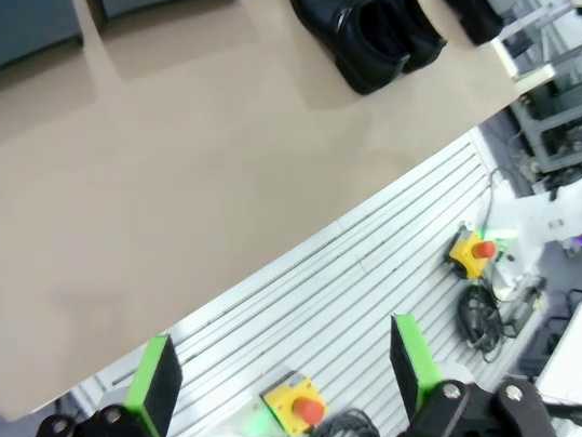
Operator: Length of the straight line joining the shoes at 347,22 and the spot at pixel 309,96?
1: 1.2 inches
2: 10.3 inches
3: 2.5 inches
4: 5.1 inches
Robot: 4
Operator: Can you estimate how far the spot at pixel 570,282 is from the spot at pixel 29,118?
1: 36.7 inches
2: 68.0 inches
3: 126.0 inches
4: 19.8 inches
Robot: 3
Operator: For the log: distance between the spot at pixel 409,226 and the spot at pixel 502,173?
1: 15.9 inches
2: 61.7 inches
3: 31.3 inches
4: 8.0 inches
Robot: 1
